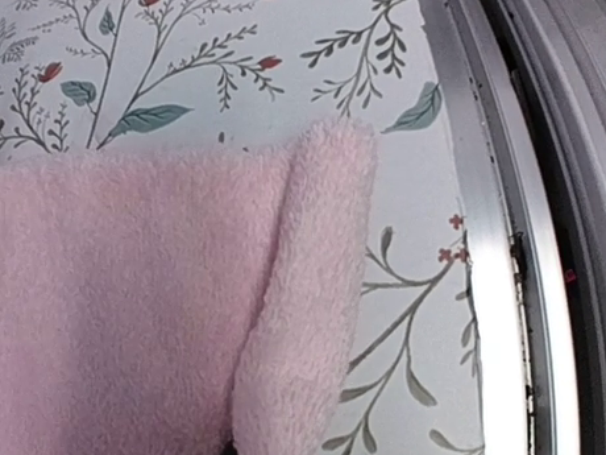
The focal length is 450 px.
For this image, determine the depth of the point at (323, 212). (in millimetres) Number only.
101
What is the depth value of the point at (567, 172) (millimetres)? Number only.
142
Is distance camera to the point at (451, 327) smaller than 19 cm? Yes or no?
Yes
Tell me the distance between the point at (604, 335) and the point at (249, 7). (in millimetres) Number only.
176
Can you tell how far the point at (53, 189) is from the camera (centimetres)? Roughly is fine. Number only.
12
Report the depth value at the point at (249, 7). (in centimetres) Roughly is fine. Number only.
17
